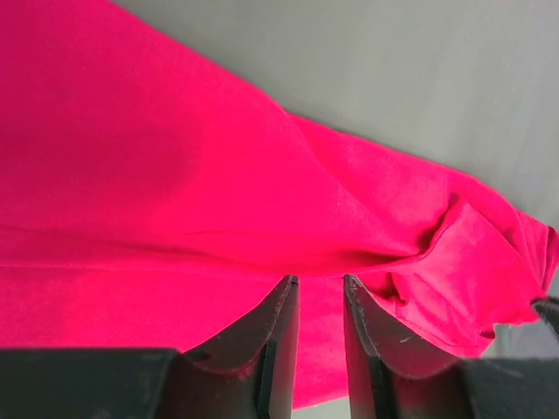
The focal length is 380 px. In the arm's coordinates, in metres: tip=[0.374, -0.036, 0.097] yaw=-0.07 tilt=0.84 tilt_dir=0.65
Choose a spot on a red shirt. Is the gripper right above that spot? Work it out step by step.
Red shirt: at (146, 176)
Spot straight below the gripper: (227, 232)
Offset right in the picture: about -0.038 m
Offset up in the picture: about 0.036 m
Picture right, in the arm's axes = (cos(yaw), sin(yaw)) = (cos(-0.07), sin(-0.07)) = (0.998, -0.070)
Picture up, in the arm's axes = (-sin(yaw), cos(yaw)) = (0.070, 0.998)
Move = offset right * picture right + offset up * picture up = -0.038 * (0.998, -0.070) + 0.036 * (0.070, 0.998) = (-0.035, 0.039) m
New position = tip + move = (0.374, -0.036) + (-0.035, 0.039) = (0.339, 0.003) m
Length of the move = sqrt((-0.035)^2 + 0.039^2) = 0.052 m
Lined up (within 0.02 m)? 0.052 >= 0.02, so no
